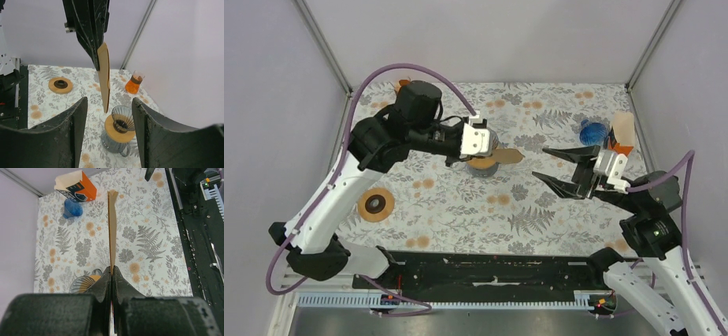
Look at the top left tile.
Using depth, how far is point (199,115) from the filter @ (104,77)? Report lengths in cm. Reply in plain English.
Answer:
A straight line from point (199,115) to the filter @ (104,77) would be 64.3 cm long.
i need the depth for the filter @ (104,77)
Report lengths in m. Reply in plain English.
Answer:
The range from the camera to the filter @ (104,77) is 0.223 m.
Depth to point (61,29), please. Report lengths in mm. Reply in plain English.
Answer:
The depth of point (61,29) is 759 mm.
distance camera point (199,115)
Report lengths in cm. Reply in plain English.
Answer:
The depth of point (199,115) is 66.3 cm.
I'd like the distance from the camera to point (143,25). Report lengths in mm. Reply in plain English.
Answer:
From the viewpoint of this photo, point (143,25) is 942 mm away.
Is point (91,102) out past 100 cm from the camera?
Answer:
no
